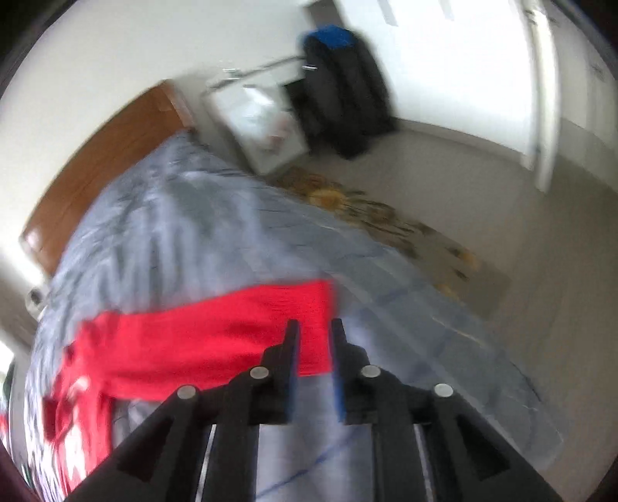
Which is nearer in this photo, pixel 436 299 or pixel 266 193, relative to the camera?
pixel 436 299

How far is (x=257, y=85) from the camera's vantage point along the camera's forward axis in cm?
109.8

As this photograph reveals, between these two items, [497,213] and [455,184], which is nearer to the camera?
[497,213]

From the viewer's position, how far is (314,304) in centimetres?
17.5

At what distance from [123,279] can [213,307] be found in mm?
316

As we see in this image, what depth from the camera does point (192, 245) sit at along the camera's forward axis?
297 millimetres

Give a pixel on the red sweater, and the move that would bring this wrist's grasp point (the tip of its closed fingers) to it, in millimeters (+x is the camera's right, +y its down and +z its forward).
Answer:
(201, 343), offset (-109, 40, 73)

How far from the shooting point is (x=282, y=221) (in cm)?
27.0

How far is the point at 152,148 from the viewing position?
117.8cm

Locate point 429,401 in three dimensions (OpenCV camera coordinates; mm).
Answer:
(38, 44, 60)

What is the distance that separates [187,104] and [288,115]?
2.558ft

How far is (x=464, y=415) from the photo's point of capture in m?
0.05

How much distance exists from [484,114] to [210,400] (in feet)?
5.35

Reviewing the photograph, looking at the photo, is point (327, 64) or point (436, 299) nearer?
point (436, 299)

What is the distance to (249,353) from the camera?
0.18 m

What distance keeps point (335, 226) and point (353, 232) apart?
2.3cm

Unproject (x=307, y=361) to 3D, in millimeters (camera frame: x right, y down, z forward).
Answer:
(-3, 67, 155)

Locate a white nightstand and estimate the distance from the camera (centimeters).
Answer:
(258,123), 122.8 centimeters

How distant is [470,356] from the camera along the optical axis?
0.12 m
